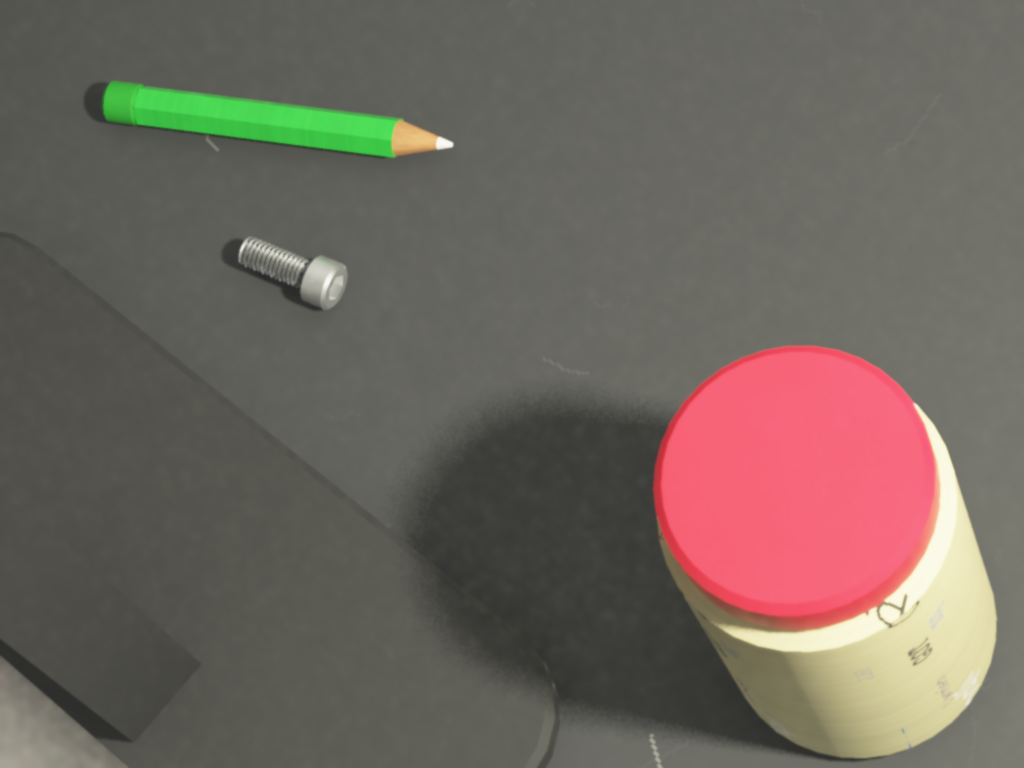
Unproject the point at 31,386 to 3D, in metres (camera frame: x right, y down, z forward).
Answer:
(-0.122, 0.001, 0.892)

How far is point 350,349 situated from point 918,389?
144 mm

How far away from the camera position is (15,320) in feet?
2.950

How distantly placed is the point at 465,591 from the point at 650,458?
5.6 centimetres

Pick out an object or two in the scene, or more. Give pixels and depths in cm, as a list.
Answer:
- pencil (265, 121): 90.3 cm
- bolt (297, 271): 88.7 cm

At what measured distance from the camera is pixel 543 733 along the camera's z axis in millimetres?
832

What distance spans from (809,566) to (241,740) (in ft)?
0.615

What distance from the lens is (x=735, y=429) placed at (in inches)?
28.76

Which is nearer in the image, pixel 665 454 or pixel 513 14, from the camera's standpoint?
pixel 665 454

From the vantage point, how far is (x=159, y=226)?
91.1cm

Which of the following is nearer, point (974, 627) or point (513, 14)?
point (974, 627)

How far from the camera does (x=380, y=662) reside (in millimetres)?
846

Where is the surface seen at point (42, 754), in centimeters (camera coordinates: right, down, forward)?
(-6.3, 5.0, 47.1)

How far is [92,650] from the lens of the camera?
806 millimetres

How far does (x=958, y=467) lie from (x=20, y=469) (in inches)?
9.23

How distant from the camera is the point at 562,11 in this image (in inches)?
35.69

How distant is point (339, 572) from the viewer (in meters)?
0.856

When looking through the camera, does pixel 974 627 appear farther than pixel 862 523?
Yes
